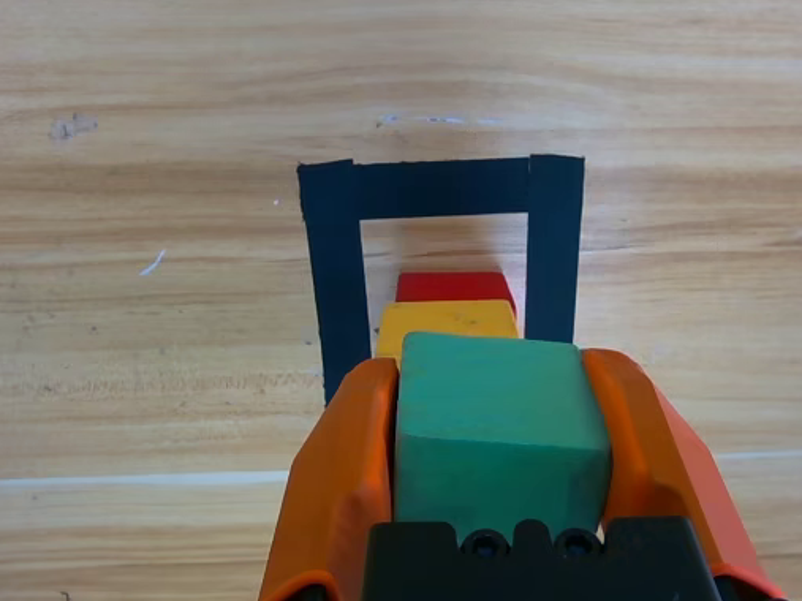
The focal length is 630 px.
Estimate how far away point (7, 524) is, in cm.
28.1
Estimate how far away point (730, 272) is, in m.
0.243
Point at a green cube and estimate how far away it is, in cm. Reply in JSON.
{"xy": [503, 445], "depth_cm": 11.0}
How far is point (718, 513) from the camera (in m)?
0.093
